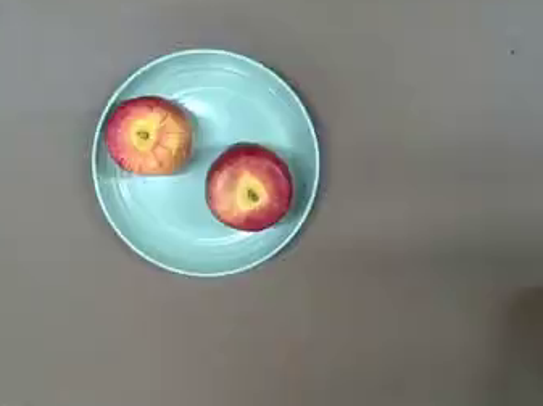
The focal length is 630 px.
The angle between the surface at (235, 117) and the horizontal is 2°.
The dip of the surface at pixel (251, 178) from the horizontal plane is 5°.
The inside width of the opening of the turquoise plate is 188 mm.
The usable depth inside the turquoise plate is 20 mm.
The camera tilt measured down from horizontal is 82°.
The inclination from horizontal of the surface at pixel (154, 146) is 4°.
